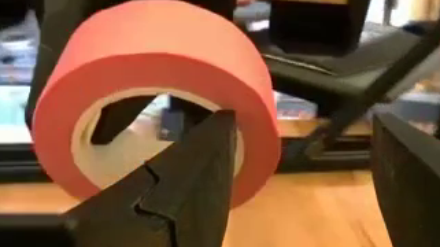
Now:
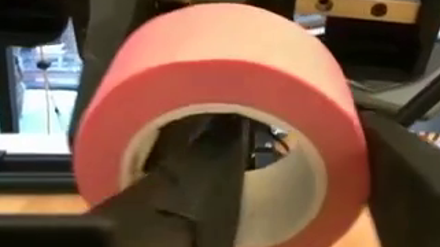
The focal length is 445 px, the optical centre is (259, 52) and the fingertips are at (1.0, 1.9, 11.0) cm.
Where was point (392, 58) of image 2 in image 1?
[328, 35]
